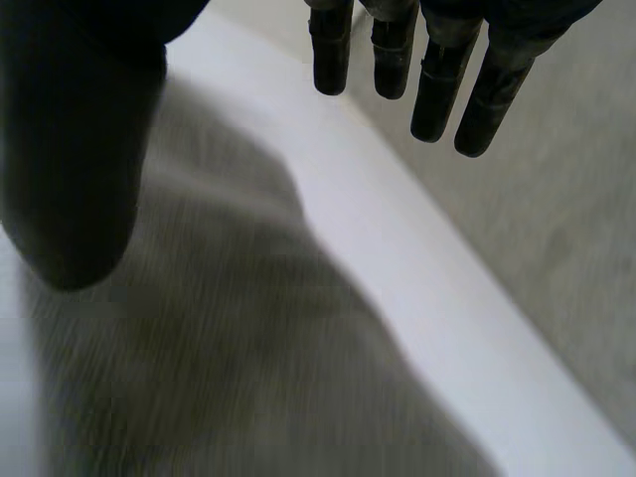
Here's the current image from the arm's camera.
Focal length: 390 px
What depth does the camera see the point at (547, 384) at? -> 47.8 cm.
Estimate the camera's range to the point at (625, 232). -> 51.3 cm.
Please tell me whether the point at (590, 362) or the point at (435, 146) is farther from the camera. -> The point at (435, 146).
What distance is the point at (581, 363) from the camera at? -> 53.9 cm.
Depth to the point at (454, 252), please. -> 58.7 cm.
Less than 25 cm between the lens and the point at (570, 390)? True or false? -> False.
